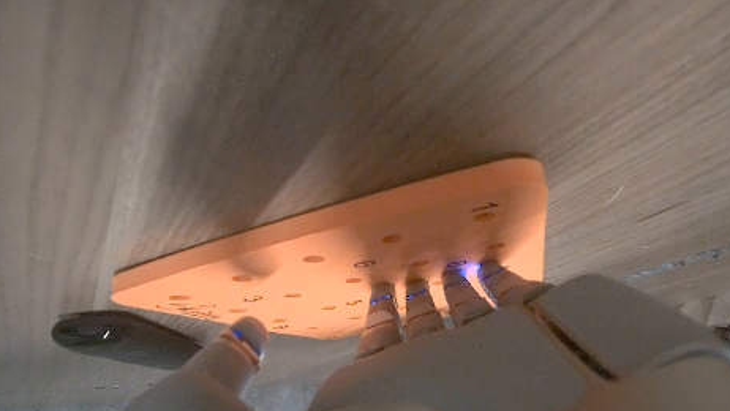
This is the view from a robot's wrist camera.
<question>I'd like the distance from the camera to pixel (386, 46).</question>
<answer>0.065 m</answer>
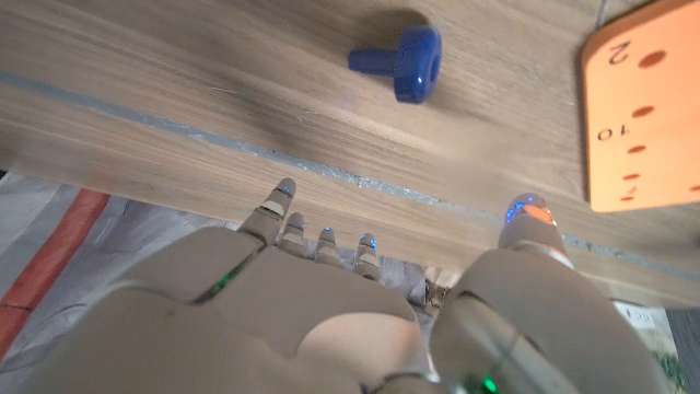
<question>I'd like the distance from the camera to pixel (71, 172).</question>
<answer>0.338 m</answer>
